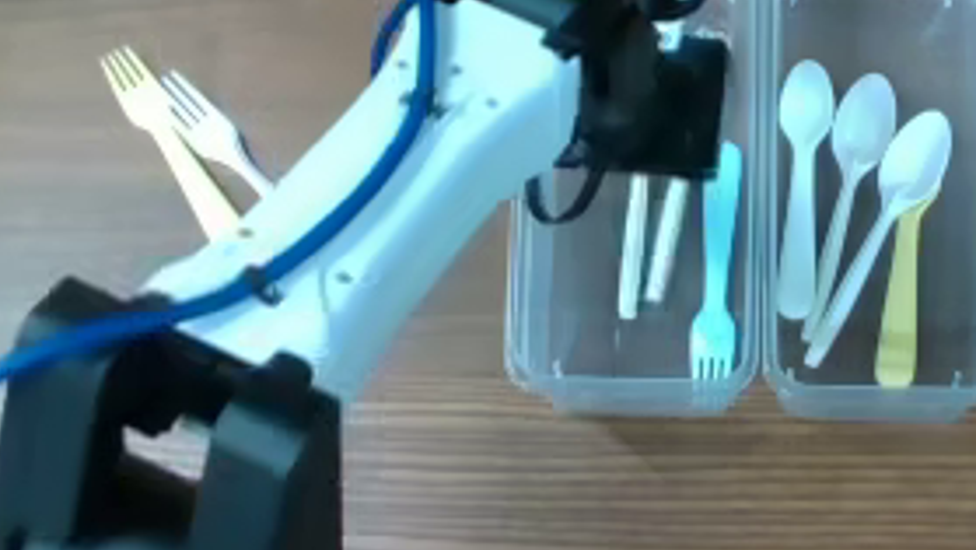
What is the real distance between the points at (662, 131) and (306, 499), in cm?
34.9
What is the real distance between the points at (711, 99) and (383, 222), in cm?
28.6
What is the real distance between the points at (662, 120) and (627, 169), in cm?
3.2
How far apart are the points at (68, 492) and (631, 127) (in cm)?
32.8
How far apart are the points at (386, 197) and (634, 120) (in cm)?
22.5
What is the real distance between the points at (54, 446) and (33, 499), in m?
0.020
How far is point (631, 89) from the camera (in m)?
0.636
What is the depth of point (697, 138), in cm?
75.8
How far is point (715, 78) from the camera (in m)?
0.759
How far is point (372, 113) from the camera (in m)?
0.528
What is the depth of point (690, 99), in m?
0.760
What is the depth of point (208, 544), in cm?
44.8
